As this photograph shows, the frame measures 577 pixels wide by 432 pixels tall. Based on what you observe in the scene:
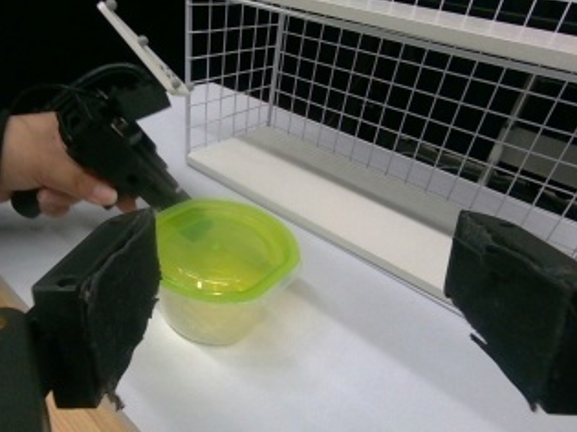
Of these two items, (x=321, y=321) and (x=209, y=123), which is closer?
(x=321, y=321)

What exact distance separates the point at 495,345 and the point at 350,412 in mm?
183

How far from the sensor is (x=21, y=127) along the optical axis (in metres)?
0.269

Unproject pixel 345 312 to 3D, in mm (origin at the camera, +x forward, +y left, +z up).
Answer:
(313, -44, -75)

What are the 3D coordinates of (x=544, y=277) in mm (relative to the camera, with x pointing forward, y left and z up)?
(73, -45, -11)

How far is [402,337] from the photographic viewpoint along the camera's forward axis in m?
0.300

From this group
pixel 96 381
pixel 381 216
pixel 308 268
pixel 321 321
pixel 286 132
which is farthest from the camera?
pixel 286 132

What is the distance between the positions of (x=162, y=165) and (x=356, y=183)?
23.0 cm

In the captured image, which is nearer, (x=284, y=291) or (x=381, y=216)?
(x=284, y=291)

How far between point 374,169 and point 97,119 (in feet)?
1.173

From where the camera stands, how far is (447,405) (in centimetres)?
25.9

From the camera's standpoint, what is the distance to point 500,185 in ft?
1.839

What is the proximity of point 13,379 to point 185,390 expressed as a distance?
0.691 ft

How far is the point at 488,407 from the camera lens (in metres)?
0.263

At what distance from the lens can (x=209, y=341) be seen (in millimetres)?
262

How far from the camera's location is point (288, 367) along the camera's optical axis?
264 mm

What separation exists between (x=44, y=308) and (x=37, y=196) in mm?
275

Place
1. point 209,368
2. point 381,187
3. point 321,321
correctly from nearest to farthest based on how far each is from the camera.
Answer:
point 209,368 < point 321,321 < point 381,187

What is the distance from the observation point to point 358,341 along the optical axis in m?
0.291

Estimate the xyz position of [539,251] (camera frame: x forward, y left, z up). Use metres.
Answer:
(0.080, -0.049, -0.007)

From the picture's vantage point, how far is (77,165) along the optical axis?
10.88 inches

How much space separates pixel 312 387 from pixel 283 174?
258 millimetres

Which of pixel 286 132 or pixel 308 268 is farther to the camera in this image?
pixel 286 132
